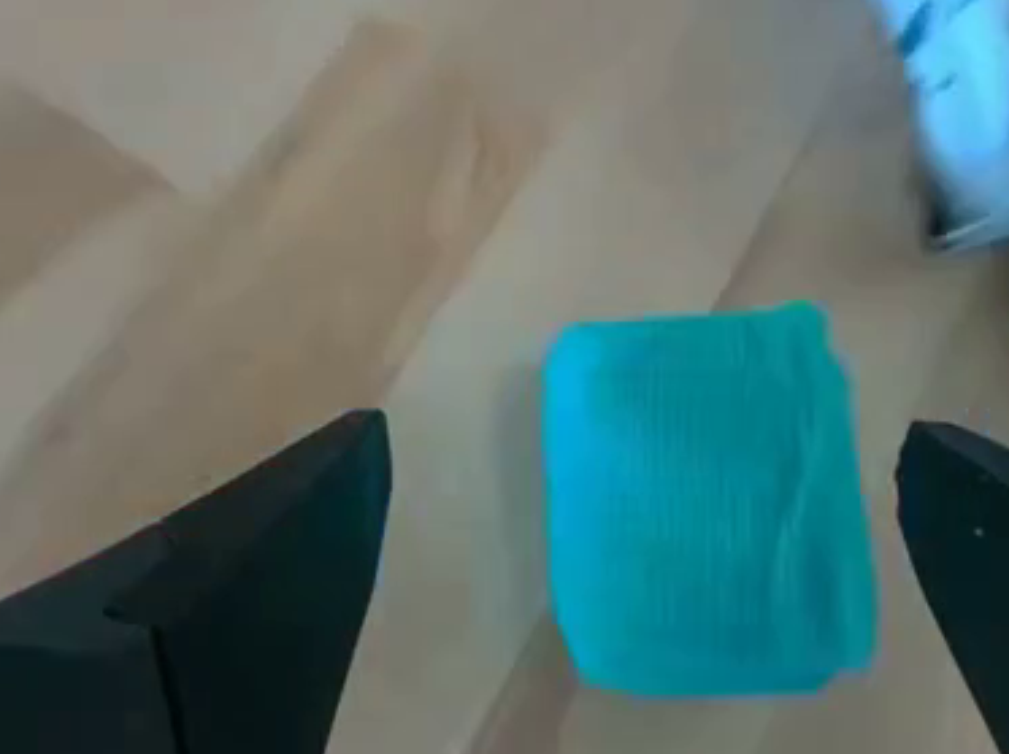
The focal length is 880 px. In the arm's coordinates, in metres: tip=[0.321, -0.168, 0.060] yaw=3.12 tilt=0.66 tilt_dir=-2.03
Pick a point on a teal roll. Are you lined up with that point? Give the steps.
Teal roll: pixel (707, 498)
Going straight down, the gripper lands at: (607, 456)
Offset right in the picture: about 0.013 m
Offset up in the picture: about -0.006 m
Picture right, in the arm's axes = (cos(yaw), sin(yaw)) = (cos(3.12), sin(3.12)) = (-1.000, 0.022)
Picture up, in the arm's axes = (-sin(yaw), cos(yaw)) = (-0.022, -1.000)
Move = offset right * picture right + offset up * picture up = 0.013 * (-1.000, 0.022) + (-0.006) * (-0.022, -1.000) = (-0.013, 0.006) m
New position = tip + move = (0.321, -0.168) + (-0.013, 0.006) = (0.308, -0.162) m
Distance to move = sqrt((-0.013)^2 + 0.006^2) = 0.014 m
Lined up (within 0.02 m)? 0.014 < 0.02, so yes
